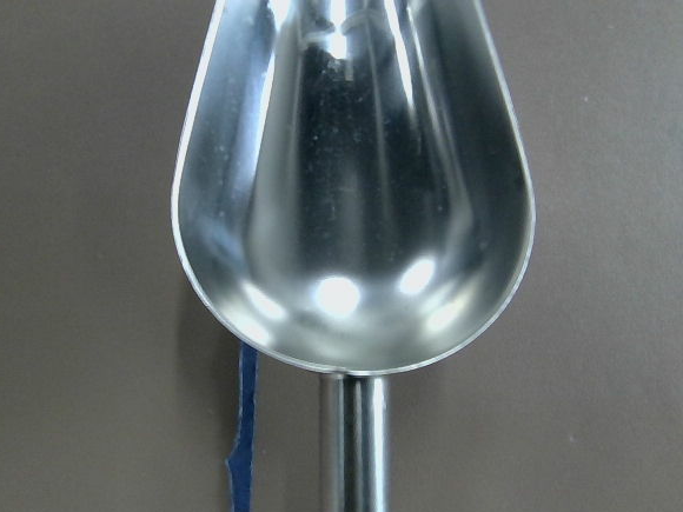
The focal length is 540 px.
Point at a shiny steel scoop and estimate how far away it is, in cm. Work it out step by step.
Pixel: (355, 199)
Endpoints: (173, 188), (530, 188)
Apparent span = 530 - 173 = 357 px
Actual span ≈ 10.2 cm
Distance from the camera = focal length · actual span / apparent span = 540 · 10.2 / 357 = 15.4 cm
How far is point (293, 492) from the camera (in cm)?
20.0
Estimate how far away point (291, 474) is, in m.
0.201
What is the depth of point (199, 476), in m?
0.201
